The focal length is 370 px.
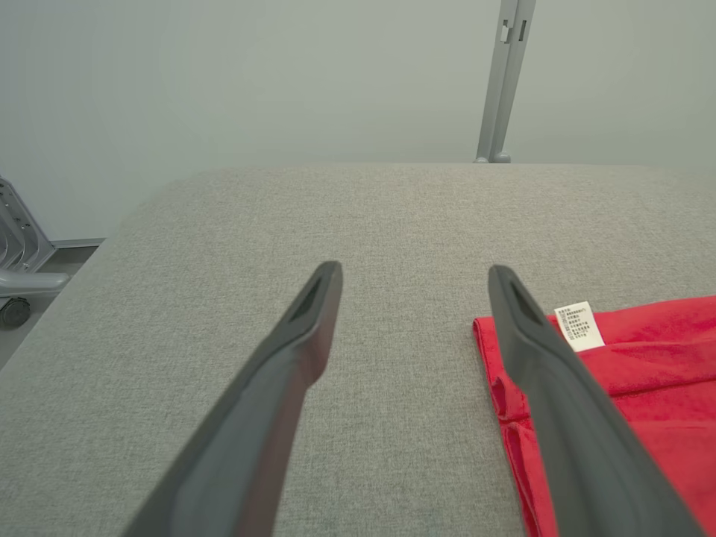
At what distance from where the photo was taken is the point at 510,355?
0.269ft

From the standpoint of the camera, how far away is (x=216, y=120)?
2.275 feet

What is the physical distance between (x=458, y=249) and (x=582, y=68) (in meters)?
0.605

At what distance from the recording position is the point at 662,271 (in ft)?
0.924

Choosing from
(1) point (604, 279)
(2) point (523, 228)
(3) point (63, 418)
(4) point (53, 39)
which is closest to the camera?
(3) point (63, 418)

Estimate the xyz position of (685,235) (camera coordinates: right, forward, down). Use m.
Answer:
(0.321, 0.317, -0.032)

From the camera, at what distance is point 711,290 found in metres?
0.263

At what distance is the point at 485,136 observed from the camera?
0.721m

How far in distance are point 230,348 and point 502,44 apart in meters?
0.676

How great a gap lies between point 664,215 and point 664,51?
1.773 feet

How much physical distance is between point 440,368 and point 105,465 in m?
0.200

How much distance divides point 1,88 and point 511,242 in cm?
87.3

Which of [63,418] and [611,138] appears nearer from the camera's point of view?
[63,418]

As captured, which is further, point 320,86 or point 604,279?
point 320,86

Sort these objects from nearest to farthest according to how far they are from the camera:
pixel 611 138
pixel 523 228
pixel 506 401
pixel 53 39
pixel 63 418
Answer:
pixel 506 401
pixel 63 418
pixel 523 228
pixel 53 39
pixel 611 138

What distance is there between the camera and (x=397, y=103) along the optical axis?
0.678 metres

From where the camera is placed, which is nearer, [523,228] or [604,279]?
[604,279]

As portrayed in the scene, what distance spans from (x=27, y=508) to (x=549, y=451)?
0.868ft

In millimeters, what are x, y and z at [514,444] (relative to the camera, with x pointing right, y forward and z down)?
(87, 196, 99)

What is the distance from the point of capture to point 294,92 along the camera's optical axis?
26.16 inches

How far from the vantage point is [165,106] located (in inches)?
26.62

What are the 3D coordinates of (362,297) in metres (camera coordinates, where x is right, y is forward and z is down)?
(0.003, 0.284, 0.022)

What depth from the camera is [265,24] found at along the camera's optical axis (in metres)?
0.598
